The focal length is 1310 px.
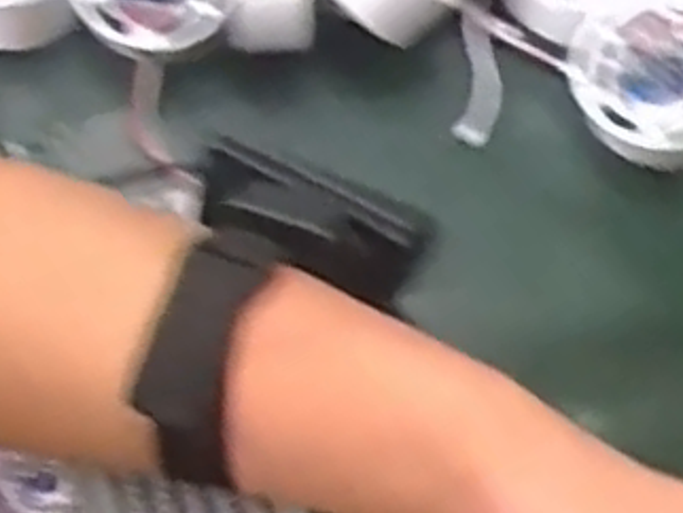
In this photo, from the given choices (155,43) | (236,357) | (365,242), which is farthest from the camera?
(155,43)

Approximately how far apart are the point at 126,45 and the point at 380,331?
170 mm

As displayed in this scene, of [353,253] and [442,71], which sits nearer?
[353,253]

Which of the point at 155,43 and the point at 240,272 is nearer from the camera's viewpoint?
the point at 240,272

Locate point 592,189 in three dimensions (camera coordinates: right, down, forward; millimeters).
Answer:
(87, -23, 454)

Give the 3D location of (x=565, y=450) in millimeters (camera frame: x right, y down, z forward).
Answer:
(52, 45, 306)

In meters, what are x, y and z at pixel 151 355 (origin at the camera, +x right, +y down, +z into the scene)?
(-0.048, 0.025, 0.330)

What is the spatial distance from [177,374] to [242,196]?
0.226ft

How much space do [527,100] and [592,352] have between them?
10.1cm

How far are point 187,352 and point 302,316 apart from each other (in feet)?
0.103

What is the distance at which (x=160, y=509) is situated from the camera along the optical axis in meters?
0.364

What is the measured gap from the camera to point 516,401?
320 mm

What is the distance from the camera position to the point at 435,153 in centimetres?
45.9

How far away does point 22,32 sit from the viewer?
1.515 ft

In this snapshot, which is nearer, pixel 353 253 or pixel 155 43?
pixel 353 253

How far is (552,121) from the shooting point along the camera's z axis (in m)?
0.461

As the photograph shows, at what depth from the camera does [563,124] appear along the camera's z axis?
1.512ft

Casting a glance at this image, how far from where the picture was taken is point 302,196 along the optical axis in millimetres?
379

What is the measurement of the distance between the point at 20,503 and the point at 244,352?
27.38 inches

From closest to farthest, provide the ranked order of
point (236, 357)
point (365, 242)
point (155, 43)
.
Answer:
point (236, 357)
point (365, 242)
point (155, 43)

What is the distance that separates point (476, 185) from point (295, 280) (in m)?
0.122

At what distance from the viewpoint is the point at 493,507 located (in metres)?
0.305

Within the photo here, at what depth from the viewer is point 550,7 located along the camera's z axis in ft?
1.537
